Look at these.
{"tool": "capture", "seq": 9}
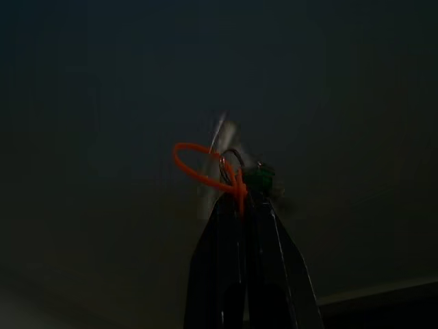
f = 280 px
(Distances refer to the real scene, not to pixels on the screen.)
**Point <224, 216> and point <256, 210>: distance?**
Straight line: 0.4 inches.

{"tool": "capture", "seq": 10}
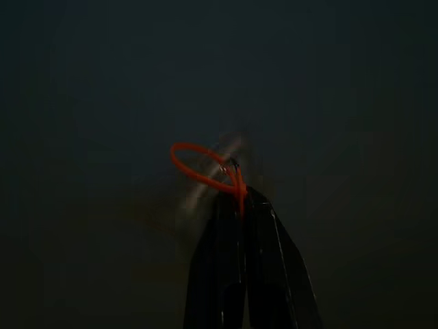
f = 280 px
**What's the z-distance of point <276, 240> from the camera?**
Estimated at 2.9 inches.

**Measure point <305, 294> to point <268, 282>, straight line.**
That's roughly 0.3 inches.

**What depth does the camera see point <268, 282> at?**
That's 2.7 inches.

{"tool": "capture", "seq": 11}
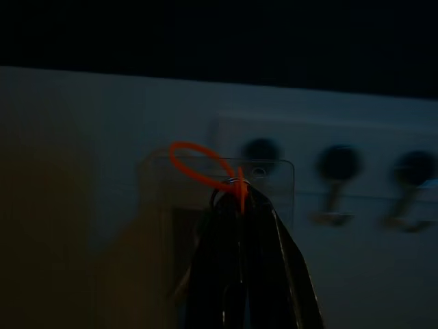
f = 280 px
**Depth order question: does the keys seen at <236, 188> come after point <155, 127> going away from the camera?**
no

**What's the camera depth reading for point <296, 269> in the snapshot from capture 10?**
Maybe 2.7 inches.

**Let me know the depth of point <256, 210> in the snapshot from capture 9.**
Looks like 3.4 inches.

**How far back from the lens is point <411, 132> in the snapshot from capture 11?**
It's roughly 5.8 inches from the lens.

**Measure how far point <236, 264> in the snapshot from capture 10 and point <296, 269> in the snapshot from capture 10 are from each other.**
Close to 0.6 inches.

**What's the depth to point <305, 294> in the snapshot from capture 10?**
Maybe 2.5 inches.

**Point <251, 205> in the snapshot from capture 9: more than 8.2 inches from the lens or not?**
no

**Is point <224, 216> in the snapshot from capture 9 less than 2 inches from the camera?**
no

